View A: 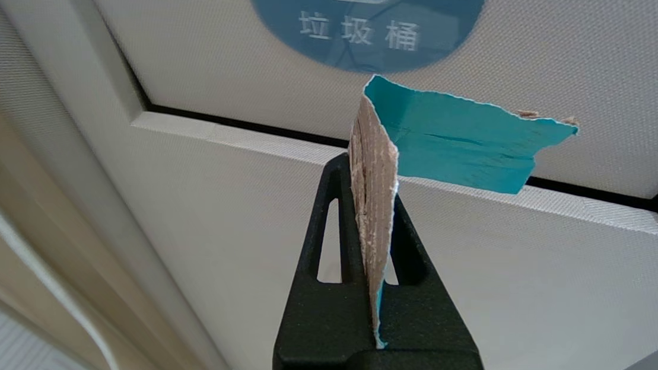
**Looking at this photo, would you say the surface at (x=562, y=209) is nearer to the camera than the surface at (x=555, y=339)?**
yes

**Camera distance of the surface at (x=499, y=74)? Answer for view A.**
172 mm from the camera.

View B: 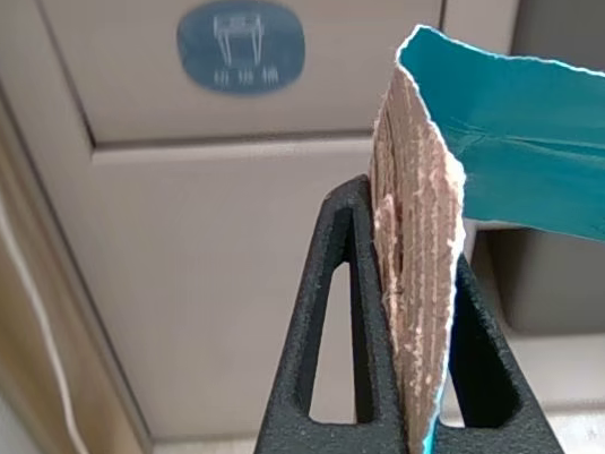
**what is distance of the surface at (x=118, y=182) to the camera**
It's roughly 691 mm from the lens.

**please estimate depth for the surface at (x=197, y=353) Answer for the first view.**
Estimated at 575 mm.

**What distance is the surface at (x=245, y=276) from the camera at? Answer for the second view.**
Around 807 mm.

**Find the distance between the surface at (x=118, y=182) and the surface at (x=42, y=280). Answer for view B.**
The distance is about 121 mm.

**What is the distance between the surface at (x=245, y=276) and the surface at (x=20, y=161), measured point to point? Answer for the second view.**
Roughly 266 mm.

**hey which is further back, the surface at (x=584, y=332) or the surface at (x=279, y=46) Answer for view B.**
My answer is the surface at (x=584, y=332).

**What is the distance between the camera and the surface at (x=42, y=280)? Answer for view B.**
Close to 713 mm.

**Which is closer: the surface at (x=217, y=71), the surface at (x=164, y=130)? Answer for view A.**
Closer: the surface at (x=217, y=71)

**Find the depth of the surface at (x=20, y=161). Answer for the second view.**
It's 642 mm away.

